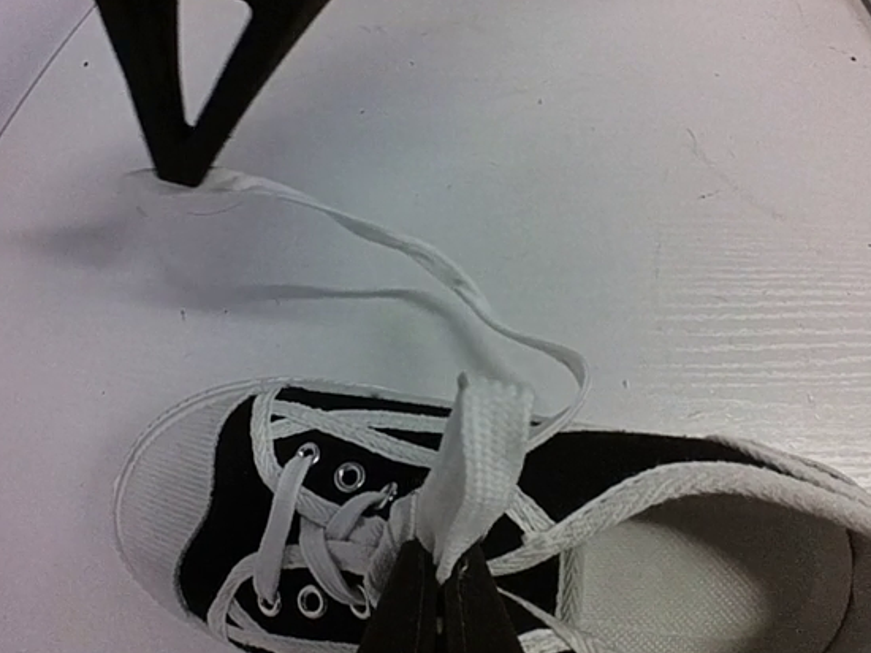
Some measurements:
### To aim at the shoe at 643,553, where should the TCP go, across and up or down in inches? Format: JSON Positive means right and up.
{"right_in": 2.0, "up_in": -1.2}

### What's the distance from my viewpoint to the shoe at 643,553 in inches? Format: JSON
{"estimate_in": 4.9}

